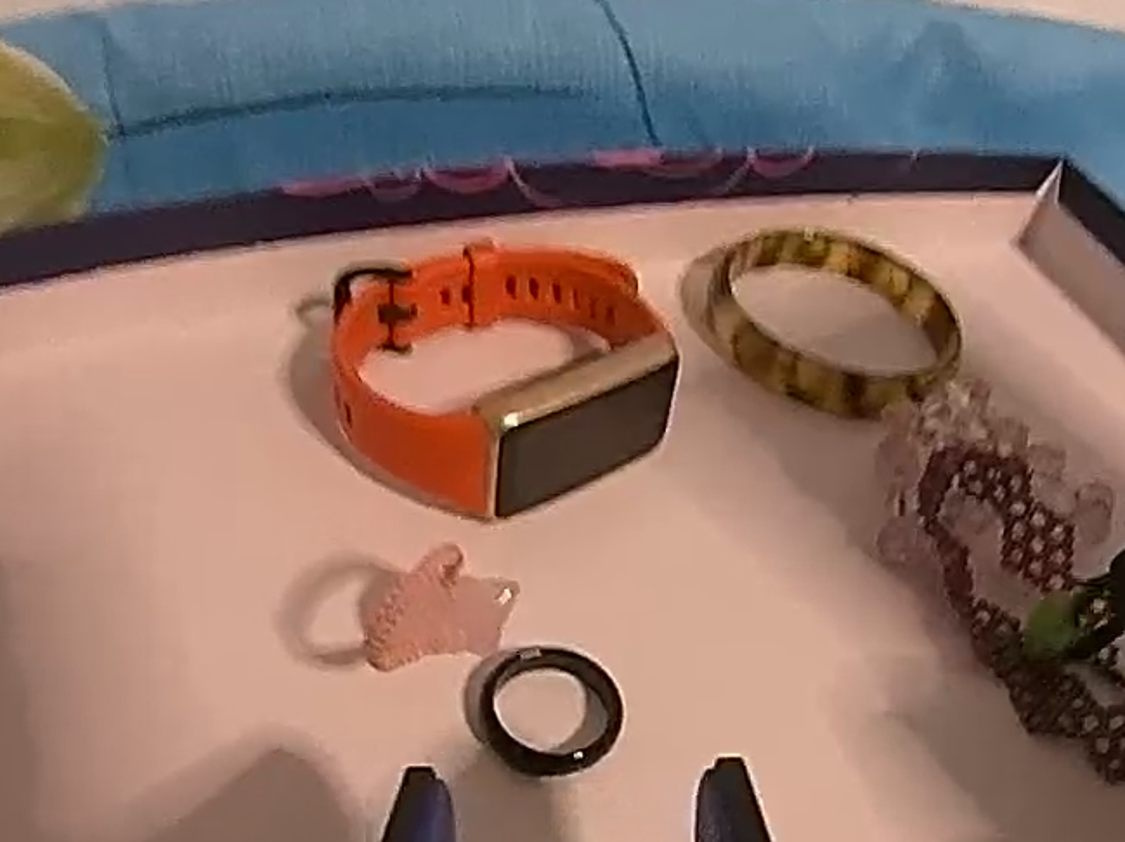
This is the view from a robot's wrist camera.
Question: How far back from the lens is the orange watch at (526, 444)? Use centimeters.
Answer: about 18.1cm

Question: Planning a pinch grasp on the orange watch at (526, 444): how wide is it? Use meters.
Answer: about 0.062m

